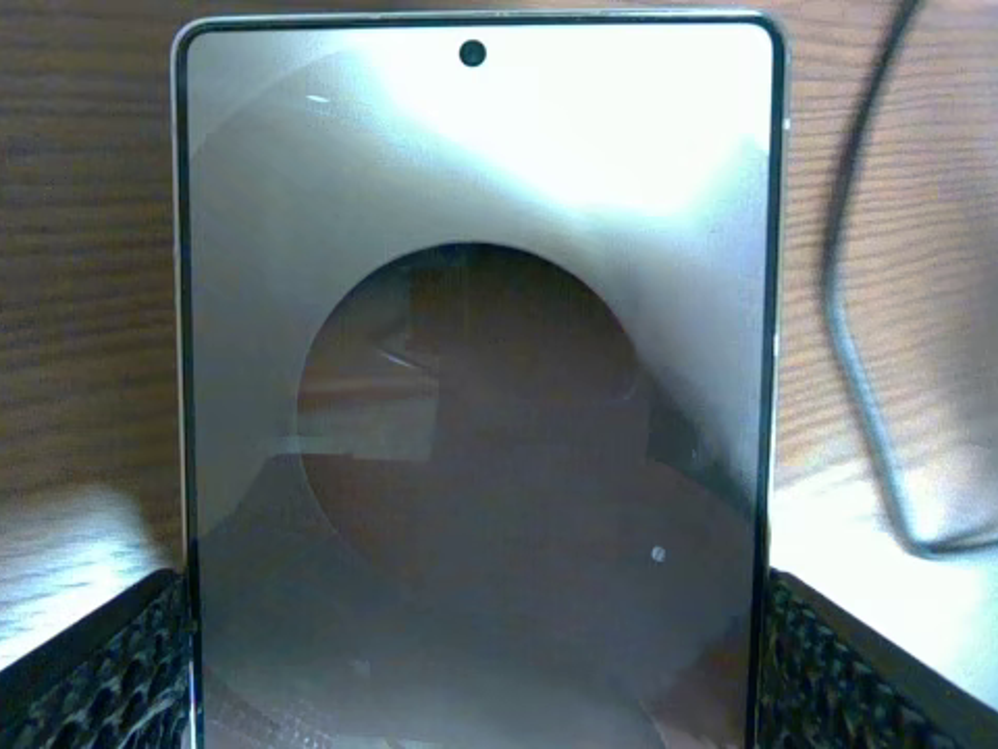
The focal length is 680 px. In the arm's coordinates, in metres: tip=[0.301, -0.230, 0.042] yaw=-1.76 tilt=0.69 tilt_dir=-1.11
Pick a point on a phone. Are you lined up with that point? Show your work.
Phone: pixel (479, 184)
Going straight down, the gripper lands at: (471, 614)
Offset right in the picture: about -0.005 m
Offset up in the picture: about 0.057 m
Picture right, in the arm's axes = (cos(yaw), sin(yaw)) = (cos(-1.76), sin(-1.76)) = (-0.188, -0.982)
Picture up, in the arm's axes = (-sin(yaw), cos(yaw)) = (0.982, -0.188)
Move = offset right * picture right + offset up * picture up = -0.005 * (-0.188, -0.982) + 0.057 * (0.982, -0.188) = (0.057, -0.006) m
Target = tip + move = (0.301, -0.230) + (0.057, -0.006) = (0.358, -0.236) m
Distance to move = sqrt(0.057^2 + (-0.006)^2) = 0.057 m
Lined up (within 0.02 m)? 0.057 >= 0.02, so no
